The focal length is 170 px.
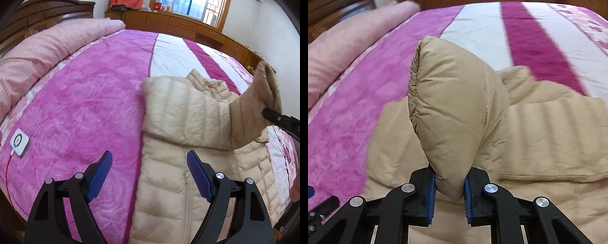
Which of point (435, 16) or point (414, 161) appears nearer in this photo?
point (414, 161)

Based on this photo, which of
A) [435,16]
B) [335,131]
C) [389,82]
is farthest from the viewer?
[435,16]

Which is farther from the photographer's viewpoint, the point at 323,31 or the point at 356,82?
the point at 323,31

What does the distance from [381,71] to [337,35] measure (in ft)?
1.41

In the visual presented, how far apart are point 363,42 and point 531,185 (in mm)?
967

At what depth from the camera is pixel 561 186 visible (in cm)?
19.7

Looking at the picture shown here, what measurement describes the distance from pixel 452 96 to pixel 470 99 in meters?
0.01

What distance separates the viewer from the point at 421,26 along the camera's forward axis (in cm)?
88.5

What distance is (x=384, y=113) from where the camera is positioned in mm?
336

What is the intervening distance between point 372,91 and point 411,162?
339mm

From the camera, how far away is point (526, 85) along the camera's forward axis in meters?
0.33

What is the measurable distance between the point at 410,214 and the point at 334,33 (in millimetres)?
1017

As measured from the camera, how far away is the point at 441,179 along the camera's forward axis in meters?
0.09

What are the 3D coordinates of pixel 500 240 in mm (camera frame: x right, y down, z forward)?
(15, 42, 47)

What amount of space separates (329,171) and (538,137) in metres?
0.45

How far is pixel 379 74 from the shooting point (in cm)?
55.0

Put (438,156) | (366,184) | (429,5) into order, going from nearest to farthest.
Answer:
(438,156) < (366,184) < (429,5)

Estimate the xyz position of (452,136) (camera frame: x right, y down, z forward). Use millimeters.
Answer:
(-3, 7, 82)

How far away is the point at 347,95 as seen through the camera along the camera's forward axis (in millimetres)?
516

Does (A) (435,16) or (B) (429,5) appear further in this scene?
(B) (429,5)

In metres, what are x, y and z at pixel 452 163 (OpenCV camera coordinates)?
(-0.003, 0.021, 0.083)

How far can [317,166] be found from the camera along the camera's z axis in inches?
12.57

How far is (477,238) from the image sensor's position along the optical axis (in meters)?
0.18
